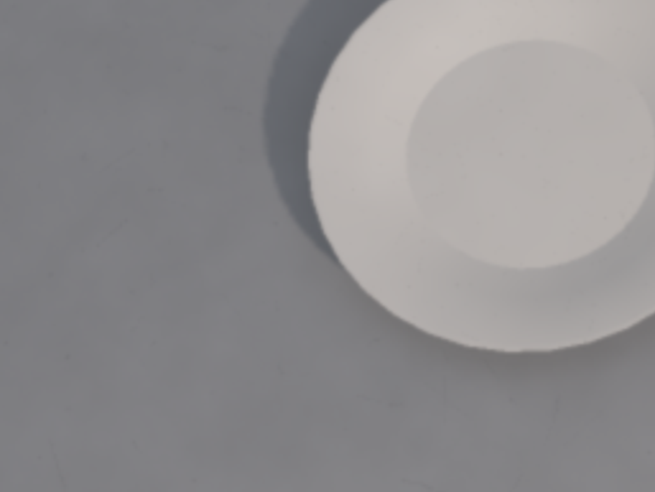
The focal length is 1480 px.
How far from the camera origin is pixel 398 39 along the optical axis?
0.875 meters

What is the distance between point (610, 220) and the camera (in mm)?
817

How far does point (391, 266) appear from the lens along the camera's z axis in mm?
823

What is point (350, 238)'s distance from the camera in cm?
83.0

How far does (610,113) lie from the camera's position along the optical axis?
841 mm

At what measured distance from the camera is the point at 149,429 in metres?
0.835

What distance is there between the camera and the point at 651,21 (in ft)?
2.771
